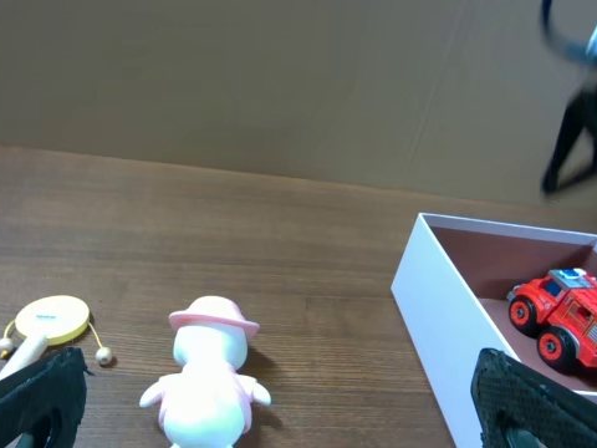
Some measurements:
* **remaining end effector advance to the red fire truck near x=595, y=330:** 0.180 m.
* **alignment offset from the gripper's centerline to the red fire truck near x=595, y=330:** Right 0.251 m; down 0.144 m.
